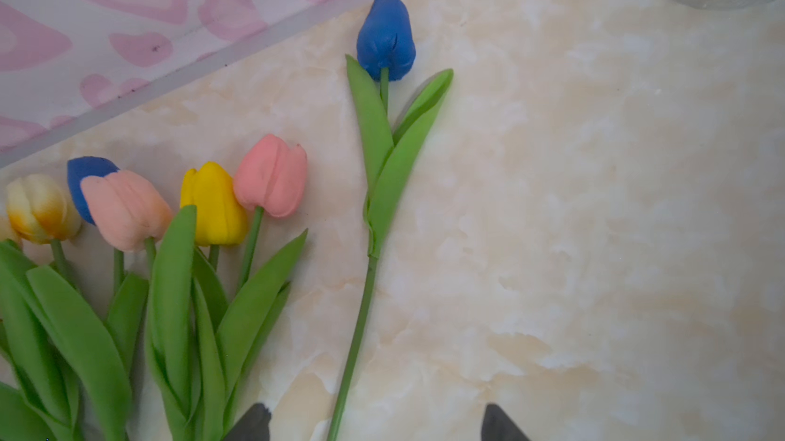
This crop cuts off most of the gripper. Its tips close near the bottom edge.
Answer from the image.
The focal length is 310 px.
**Question:** Tell me how much farther the gripper must advance to line up with the thin green stem at (373,261). Give it in millimetres. No need to be exact.
**Answer:** 89 millimetres

**Question:** Sideways and up-down adjustment to point the claw at the thin green stem at (373,261)? Give it in millimetres. No need to be exact.
**Answer:** Right: 2 millimetres, then up: 1 millimetre

